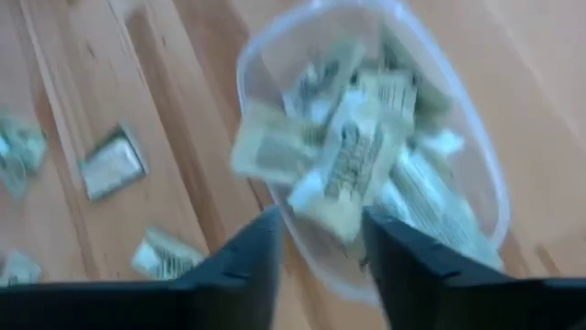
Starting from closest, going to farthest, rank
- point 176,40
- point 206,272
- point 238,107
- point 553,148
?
point 206,272 < point 553,148 < point 238,107 < point 176,40

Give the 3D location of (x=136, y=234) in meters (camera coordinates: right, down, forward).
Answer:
(-0.117, 0.050, 0.218)

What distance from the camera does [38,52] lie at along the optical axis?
265 mm

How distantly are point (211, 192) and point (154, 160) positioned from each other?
0.178 ft

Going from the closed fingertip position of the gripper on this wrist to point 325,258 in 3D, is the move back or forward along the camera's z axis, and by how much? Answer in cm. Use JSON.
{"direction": "forward", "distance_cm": 7.6}

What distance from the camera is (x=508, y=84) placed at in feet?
0.574

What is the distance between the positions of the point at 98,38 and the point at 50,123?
82mm

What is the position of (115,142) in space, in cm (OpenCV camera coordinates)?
(-14.1, -1.8, 23.1)

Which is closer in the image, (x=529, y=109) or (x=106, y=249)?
(x=529, y=109)

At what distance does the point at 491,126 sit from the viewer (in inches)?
6.86

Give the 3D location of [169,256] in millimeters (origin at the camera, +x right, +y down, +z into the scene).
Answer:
(-88, 63, 208)

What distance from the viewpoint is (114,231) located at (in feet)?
0.728

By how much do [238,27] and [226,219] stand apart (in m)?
0.142

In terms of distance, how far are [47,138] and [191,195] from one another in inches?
5.83

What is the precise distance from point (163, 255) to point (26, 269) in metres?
0.126

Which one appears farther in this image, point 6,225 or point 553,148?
point 6,225

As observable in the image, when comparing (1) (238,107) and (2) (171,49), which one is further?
(2) (171,49)

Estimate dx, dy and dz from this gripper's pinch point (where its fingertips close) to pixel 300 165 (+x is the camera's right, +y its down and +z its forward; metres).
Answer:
(-0.008, -0.019, 0.028)

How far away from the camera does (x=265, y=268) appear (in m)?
0.074

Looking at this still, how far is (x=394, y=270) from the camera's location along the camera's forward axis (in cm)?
7.8

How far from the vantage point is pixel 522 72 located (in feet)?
0.571

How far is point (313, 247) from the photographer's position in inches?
7.37

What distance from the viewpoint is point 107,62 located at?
24.5 centimetres

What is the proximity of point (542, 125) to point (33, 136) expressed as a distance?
0.375m

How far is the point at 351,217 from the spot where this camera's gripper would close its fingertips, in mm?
25

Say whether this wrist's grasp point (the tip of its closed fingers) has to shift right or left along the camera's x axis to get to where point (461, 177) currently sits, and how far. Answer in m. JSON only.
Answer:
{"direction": "right", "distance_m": 0.087}

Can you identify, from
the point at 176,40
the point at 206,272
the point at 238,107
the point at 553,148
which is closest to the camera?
the point at 206,272
